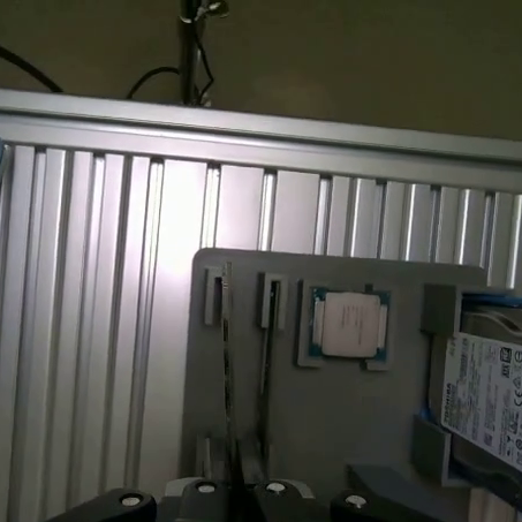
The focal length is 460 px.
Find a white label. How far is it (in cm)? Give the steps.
Pixel: (491, 375)
Endpoints: (485, 450), (494, 341)
Size in pixels = √((494 − 485)² + (450 − 341)²) = 109 px
True size ≈ 6.1 cm
Distance from the camera = focal length × true size / size in pixels = 460 × 6.1 / 109 = 25.7 cm
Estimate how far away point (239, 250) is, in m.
0.311
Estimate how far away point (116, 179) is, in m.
0.311
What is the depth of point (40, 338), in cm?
31.0
